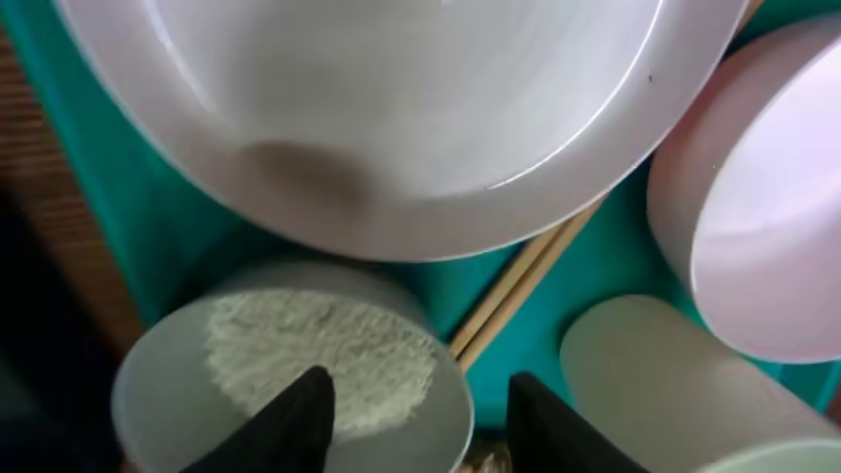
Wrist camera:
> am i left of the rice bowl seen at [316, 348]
No.
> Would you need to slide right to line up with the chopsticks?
Yes.
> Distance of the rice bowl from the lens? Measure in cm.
19.0
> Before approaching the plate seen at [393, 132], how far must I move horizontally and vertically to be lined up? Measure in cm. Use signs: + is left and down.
0.9, -3.9
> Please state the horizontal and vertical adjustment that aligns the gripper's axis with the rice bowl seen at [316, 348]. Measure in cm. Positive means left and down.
4.6, 5.6
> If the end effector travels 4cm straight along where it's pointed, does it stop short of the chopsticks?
Yes.
